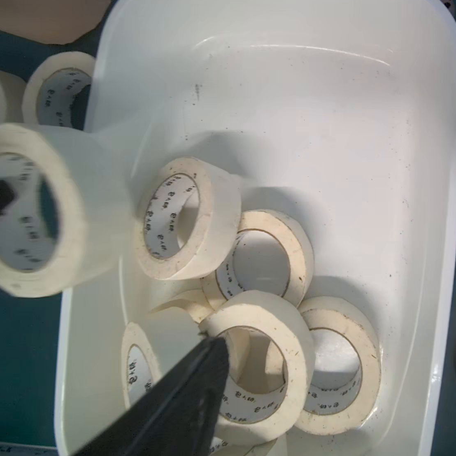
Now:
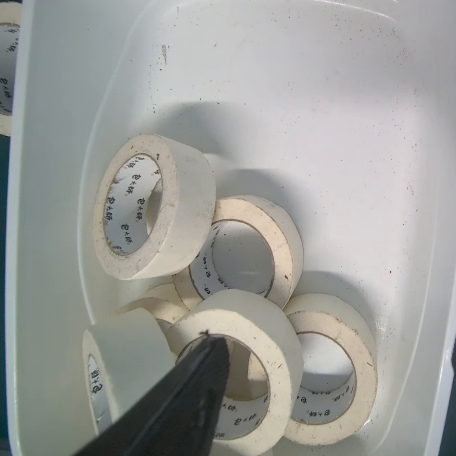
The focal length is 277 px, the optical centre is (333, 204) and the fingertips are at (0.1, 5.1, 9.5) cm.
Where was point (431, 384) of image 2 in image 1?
[425, 377]
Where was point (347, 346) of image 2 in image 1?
[354, 340]
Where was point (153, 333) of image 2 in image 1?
[188, 325]
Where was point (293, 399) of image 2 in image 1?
[307, 386]
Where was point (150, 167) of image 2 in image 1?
[185, 185]
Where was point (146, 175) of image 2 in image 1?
[180, 193]
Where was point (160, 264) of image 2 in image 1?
[195, 265]
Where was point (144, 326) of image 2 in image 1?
[179, 320]
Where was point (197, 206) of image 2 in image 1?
[226, 217]
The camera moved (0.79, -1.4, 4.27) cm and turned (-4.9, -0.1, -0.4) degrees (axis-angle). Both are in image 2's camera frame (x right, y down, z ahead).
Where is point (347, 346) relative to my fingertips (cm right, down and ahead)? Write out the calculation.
In image 1: (354, 340)
Lens distortion: small
Without the rotation = (354, 340) rotated by (4.9, 0.1, 0.4) degrees = (353, 312)
Shift in y = 312 - 346 = -34 px
Pixels from centre = 312 - 204 = 108 px
Depth = (focal length * move down - pixels from centre * move ahead) / shift = (277 * (-1.4) - 108 * 4.27) / (-34) = (-387.8 - 461.16) / (-34) = -848.96 / (-34) = 25.0 cm
Right of the camera ≈ 1.3 cm
Down from the camera ≈ 12.0 cm
From the fingertips = (right, down, depth) - fingertips = (1.3, 12.0, 25.0) - (0.1, 5.1, 9.5) = (1.2, 6.9, 15.5) cm
Between the fingers? no
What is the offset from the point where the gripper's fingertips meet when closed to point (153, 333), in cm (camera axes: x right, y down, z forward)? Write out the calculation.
In image 1: (188, 325)
Lens distortion: small
Without the rotation = (188, 325) rotated by (4.9, 0.1, 0.4) degrees = (193, 297)
Shift in x = 193 - 153 = 40 px
Pixels from centre = 193 - 333 = -140 px
Depth = (focal length * move right - pixels from centre * move ahead) / shift = (277 * 0.79 - (-140) * 4.27) / 40 = (218.83 - (-597.8)) / 40 = 816.63 / 40 = 20.4 cm
Right of the camera ≈ -13.3 cm
Down from the camera ≈ 8.9 cm
From the fingertips = (right, down, depth) - fingertips = (-13.3, 8.9, 20.4) - (0.1, 5.1, 9.5) = (-13.4, 3.8, 10.9) cm
Between the fingers? no
